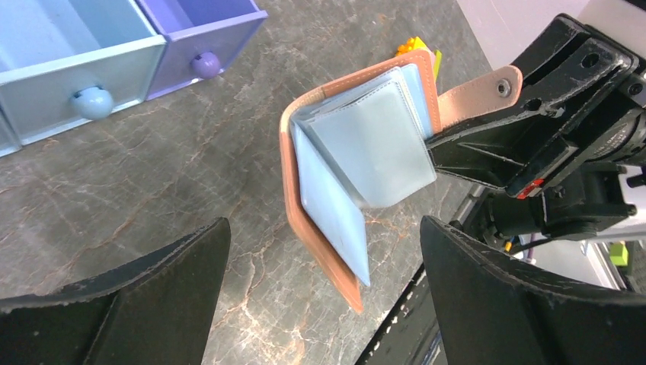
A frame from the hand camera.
1. Distance of the card holder @ (358, 152) from the lens?
A: 13.6 inches
B: 7.7 inches
B
2. Distance of point (420, 94) from the lens?
A: 7.1 inches
B: 3.3 inches
C: 14.9 inches
D: 31.5 inches
A
3. Distance of point (337, 192) from the lens?
A: 3.2 inches
B: 8.0 inches
C: 5.0 inches
B
4. Distance of point (579, 236) from the lens?
A: 14.7 inches
B: 27.1 inches
C: 7.9 inches
A
5. Distance of point (128, 136) from the lens?
A: 8.7 inches
B: 4.1 inches
A
6. Distance of point (315, 277) from the lens?
A: 25.4 inches
B: 11.1 inches
C: 7.3 inches
D: 16.8 inches
B
7. Checking: how far is point (279, 113) from my camera right now?
A: 24.4 inches
B: 11.8 inches
C: 50.3 inches
B
8. Estimate the distance from the camera to point (305, 172).
A: 4.0 inches
B: 6.7 inches
C: 11.2 inches
B
